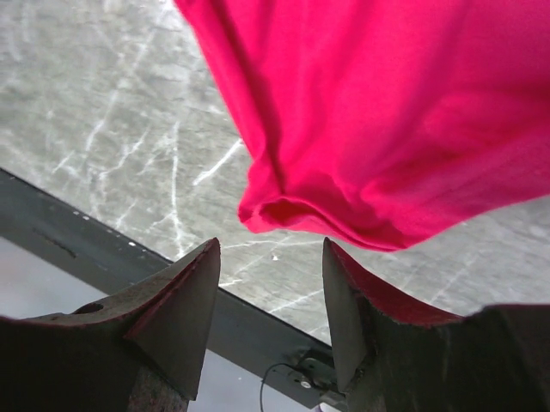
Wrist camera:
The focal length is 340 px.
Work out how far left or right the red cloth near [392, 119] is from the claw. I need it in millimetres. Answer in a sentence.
For the fingers to line up with the red cloth, the hand should shift 60 millimeters to the right.

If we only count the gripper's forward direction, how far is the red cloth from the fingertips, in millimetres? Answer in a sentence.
Counting only the direction the gripper points, the red cloth is ahead of the jaw tips by 60 millimeters.

